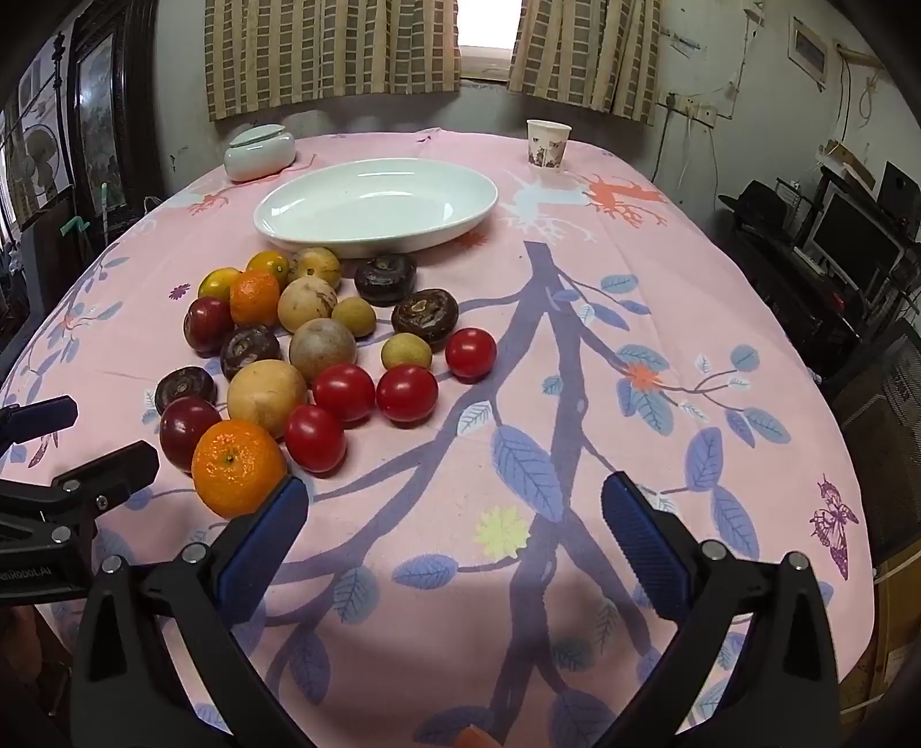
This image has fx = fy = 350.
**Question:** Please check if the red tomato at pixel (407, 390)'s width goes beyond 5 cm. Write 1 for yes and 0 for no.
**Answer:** 0

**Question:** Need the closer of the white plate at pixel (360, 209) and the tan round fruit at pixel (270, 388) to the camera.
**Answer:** tan round fruit

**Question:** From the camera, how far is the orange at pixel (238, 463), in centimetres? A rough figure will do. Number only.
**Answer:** 12

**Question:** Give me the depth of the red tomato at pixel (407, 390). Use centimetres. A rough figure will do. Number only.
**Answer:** 17

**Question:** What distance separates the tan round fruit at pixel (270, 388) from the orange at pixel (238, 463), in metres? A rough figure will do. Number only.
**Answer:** 0.05

